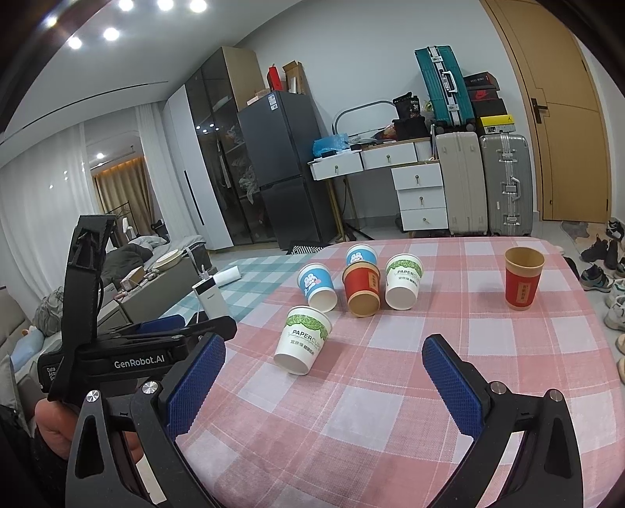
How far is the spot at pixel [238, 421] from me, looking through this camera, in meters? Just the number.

0.265

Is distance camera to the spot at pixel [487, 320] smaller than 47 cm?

Yep.

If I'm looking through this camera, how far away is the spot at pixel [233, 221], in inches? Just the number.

107.5

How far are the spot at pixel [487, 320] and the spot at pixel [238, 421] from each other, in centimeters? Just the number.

39.6

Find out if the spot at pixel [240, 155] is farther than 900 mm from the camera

Yep.

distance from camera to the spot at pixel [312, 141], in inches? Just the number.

78.6

